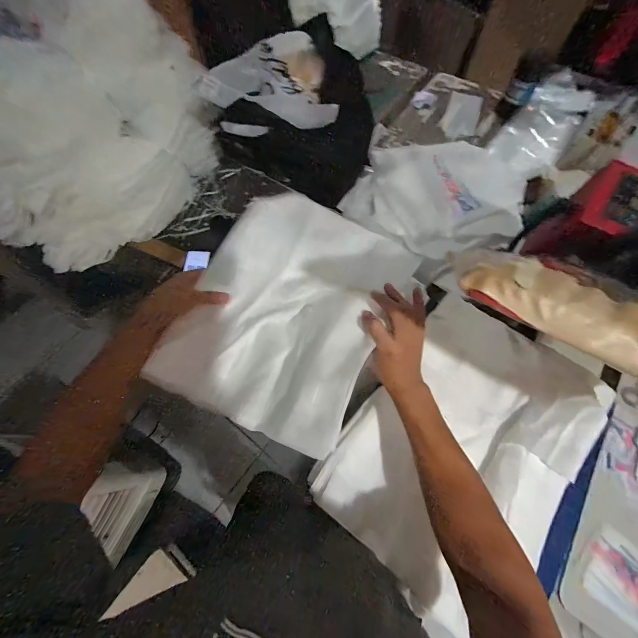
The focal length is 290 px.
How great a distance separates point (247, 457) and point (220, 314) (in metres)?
0.233

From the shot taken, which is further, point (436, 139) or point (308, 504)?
point (436, 139)

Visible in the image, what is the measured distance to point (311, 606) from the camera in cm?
38.6

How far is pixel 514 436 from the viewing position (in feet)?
1.565

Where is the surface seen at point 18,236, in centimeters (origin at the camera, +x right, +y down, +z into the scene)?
(-75.6, -20.7, 73.7)

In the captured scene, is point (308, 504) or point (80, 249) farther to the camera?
point (80, 249)

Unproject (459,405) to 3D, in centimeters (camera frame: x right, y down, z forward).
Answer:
(25.0, 15.4, 52.2)

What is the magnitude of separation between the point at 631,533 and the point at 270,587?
2.268ft

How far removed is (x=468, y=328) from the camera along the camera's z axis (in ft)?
1.769

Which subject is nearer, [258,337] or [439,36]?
[258,337]

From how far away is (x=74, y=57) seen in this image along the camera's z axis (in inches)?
25.19

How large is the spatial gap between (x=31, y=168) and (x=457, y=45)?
6.861 feet

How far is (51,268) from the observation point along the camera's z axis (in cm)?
80.9

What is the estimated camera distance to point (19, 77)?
595 mm

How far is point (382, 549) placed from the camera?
437 mm

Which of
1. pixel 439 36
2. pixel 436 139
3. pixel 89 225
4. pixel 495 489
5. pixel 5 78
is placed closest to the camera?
pixel 495 489

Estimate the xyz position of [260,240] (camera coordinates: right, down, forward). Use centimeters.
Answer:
(-10.7, -14.4, 53.7)

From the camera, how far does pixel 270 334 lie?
1.524 feet

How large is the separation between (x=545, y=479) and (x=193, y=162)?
1065mm

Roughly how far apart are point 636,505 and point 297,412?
748 millimetres

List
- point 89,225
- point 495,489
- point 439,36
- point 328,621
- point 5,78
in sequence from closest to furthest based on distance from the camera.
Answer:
1. point 328,621
2. point 495,489
3. point 5,78
4. point 89,225
5. point 439,36

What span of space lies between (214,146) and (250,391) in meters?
0.837

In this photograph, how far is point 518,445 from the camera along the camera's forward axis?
46.6 centimetres
